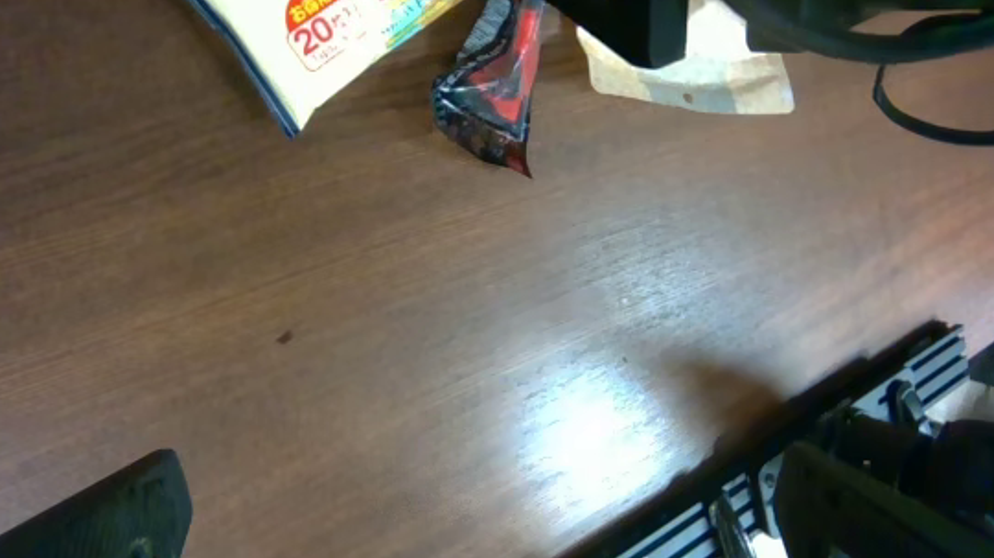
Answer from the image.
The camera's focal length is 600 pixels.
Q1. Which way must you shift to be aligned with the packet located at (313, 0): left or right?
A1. left

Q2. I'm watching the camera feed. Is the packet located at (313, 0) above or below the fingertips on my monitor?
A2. above

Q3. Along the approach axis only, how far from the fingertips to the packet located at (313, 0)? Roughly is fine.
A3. approximately 25 cm

